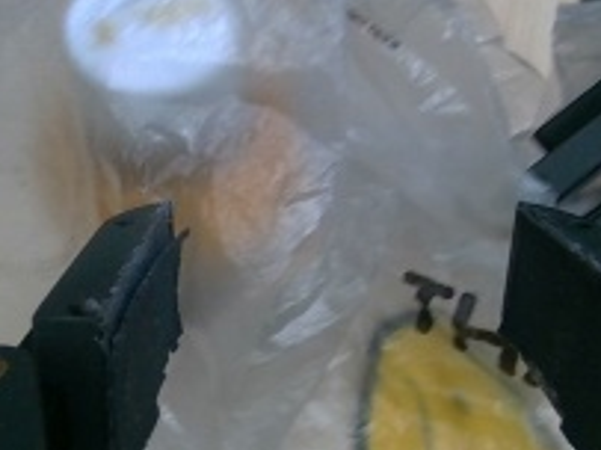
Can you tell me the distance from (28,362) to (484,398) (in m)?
0.21

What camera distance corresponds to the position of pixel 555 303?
89mm

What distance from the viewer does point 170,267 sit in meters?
0.09

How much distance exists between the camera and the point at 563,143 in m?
0.14

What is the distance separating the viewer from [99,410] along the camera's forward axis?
0.07 meters

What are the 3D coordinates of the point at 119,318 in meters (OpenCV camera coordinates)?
(-0.021, 0.011, 0.073)

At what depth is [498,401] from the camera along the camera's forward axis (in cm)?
24.2

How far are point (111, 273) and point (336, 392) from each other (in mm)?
180

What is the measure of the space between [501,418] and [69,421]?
0.20 metres

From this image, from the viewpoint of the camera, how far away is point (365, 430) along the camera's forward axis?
24.2cm

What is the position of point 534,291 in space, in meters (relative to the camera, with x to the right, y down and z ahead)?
(0.034, 0.010, 0.094)

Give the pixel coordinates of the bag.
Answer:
[312, 108]

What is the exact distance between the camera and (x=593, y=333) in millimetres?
80

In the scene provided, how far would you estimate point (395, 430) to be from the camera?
0.793ft

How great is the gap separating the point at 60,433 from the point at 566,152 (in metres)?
0.12

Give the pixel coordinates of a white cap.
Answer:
(149, 25)
